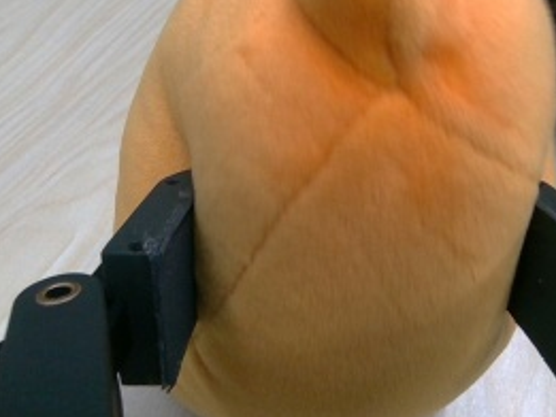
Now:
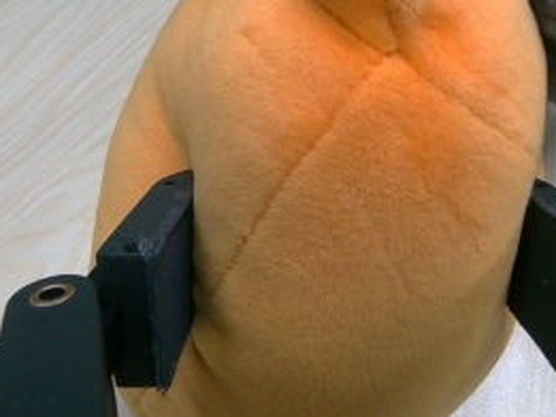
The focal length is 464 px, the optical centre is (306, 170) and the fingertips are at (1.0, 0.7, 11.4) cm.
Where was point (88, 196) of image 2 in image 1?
[111, 166]
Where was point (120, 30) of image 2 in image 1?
[132, 11]
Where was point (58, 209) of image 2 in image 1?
[84, 177]
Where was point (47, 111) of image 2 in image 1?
[66, 87]
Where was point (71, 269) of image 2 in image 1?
[91, 244]
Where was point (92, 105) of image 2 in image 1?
[109, 81]
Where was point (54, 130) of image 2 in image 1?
[74, 105]
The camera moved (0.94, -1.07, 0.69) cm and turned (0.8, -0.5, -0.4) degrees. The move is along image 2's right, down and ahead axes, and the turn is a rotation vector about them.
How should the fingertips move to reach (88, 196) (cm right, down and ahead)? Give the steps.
In image 1: (111, 166)
Lens distortion: small
With the camera's turn undone = (111, 166) rotated by (-0.8, 0.5, 0.4) degrees = (116, 171)
Shift in x = 116 − 88 = 28 px
Pixels from centre = 116 − 306 = -190 px
Depth = (focal length × move right − pixels from centre × move ahead) / shift = (464 × 0.94 − (-190) × 0.69) / 28 = (436.16 − (-131.1)) / 28 = 567.26 / 28 = 20.3 cm
Right of the camera = (x − centre x) × depth / focal length = (88 − 306) × 20.3 / 464 = -9.5 cm
Down from the camera = (y − centre y) × depth / focal length = (196 − 170) × 20.3 / 464 = 1.1 cm
Offset = (right, down, depth) − fingertips = (-9.5, 1.1, 20.3) − (1.0, 0.7, 11.4) = (-10.5, 0.4, 8.9) cm
If I closed now, would that point be between the fingertips? no
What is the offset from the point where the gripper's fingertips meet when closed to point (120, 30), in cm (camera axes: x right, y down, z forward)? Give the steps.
In image 1: (132, 11)
Lens distortion: small
With the camera's turn undone = (132, 11) rotated by (-0.8, 0.5, 0.4) degrees = (138, 18)
Shift in x = 138 − 120 = 18 px
Pixels from centre = 138 − 306 = -168 px
Depth = (focal length × move right − pixels from centre × move ahead) / shift = (464 × 0.94 − (-168) × 0.69) / 18 = (436.16 − (-115.92)) / 18 = 552.08 / 18 = 30.7 cm
Right of the camera = (x − centre x) × depth / focal length = (120 − 306) × 30.7 / 464 = -12.3 cm
Down from the camera = (y − centre y) × depth / focal length = (30 − 170) × 30.7 / 464 = -9.3 cm
Offset = (right, down, depth) − fingertips = (-12.3, -9.3, 30.7) − (1.0, 0.7, 11.4) = (-13.3, -10.0, 19.3) cm
If I closed now, would that point be between the fingertips? no
